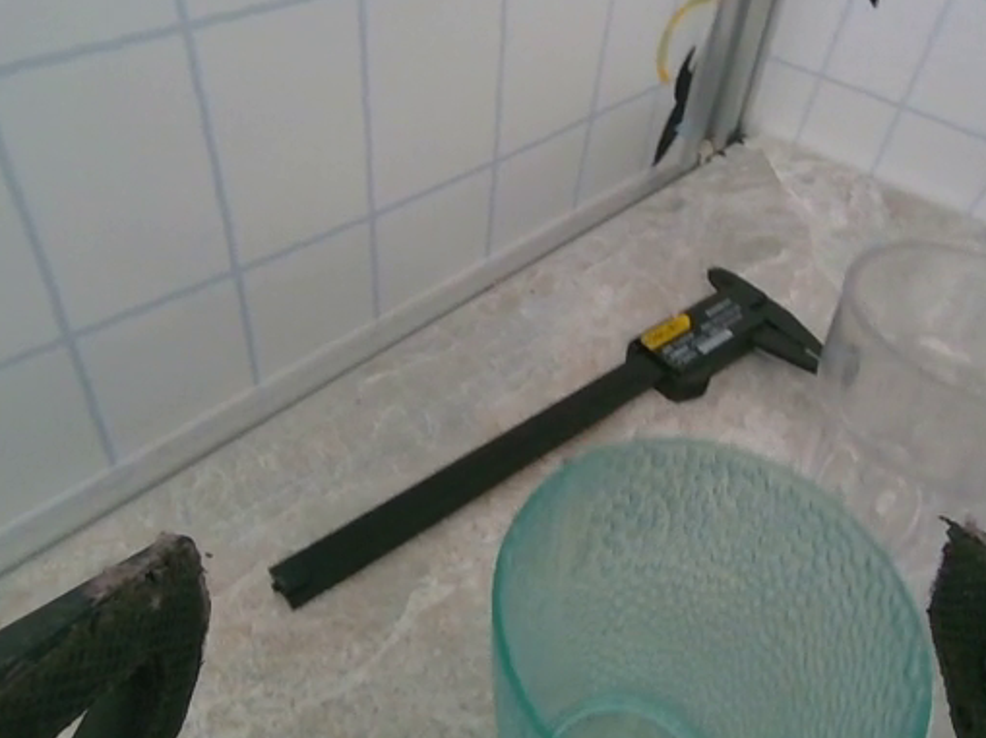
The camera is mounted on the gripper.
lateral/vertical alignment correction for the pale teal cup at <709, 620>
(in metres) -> right by 0.035, down by 0.081
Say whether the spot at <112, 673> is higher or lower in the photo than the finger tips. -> lower
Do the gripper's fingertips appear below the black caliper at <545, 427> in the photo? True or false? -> true
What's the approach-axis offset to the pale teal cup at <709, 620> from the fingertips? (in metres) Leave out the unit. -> 0.063
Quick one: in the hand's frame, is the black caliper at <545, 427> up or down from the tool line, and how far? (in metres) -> down by 0.094
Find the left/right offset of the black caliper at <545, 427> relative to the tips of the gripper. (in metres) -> left by 0.008
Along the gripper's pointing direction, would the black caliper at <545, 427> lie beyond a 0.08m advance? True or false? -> true
